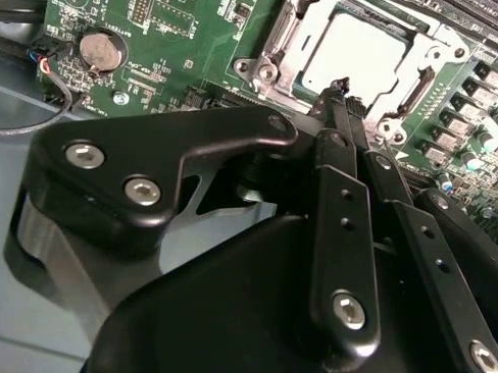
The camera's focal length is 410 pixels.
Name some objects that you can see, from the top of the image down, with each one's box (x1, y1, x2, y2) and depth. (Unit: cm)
- cylindrical capacitor: [460, 152, 483, 171]; 22.7 cm
- cylindrical capacitor: [437, 173, 454, 193]; 23.6 cm

